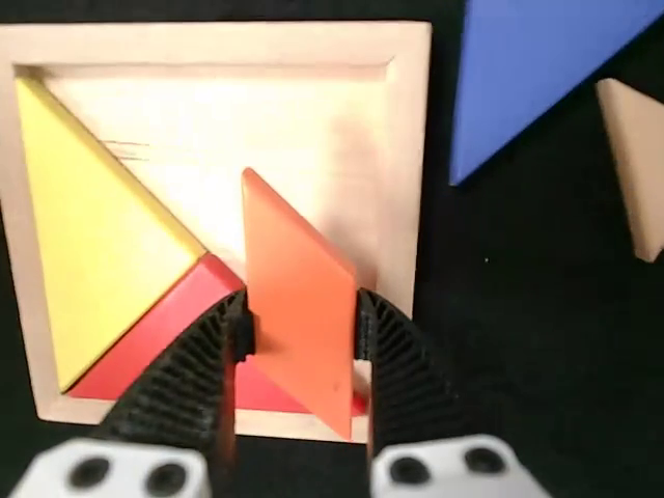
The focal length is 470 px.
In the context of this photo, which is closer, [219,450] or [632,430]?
[219,450]

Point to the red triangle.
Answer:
(176, 332)

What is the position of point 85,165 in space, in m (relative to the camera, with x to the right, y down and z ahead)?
(-0.069, -0.022, 0.136)

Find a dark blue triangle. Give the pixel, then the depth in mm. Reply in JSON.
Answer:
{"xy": [529, 72], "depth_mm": 116}

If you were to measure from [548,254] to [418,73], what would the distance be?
2.49 inches

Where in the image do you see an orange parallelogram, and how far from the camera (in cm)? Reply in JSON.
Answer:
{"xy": [296, 281], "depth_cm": 11.5}

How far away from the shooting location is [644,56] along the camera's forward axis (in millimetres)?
119

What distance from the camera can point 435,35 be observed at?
0.12 m

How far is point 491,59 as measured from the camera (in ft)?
0.38

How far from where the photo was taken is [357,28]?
11.8 centimetres

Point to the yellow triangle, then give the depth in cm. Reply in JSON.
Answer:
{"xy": [93, 219], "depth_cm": 14.0}

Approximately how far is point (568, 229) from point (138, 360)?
0.14 metres

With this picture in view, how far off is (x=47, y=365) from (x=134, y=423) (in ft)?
0.30

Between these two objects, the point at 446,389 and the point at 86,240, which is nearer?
the point at 446,389

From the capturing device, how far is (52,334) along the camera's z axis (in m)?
0.15

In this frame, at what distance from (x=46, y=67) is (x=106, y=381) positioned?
0.315 ft

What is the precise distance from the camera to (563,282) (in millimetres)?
137

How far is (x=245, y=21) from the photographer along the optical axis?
0.416 feet

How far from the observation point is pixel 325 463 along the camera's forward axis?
162mm

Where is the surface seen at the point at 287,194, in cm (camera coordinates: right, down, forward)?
(-1.1, -1.4, 13.6)

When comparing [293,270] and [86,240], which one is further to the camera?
[86,240]
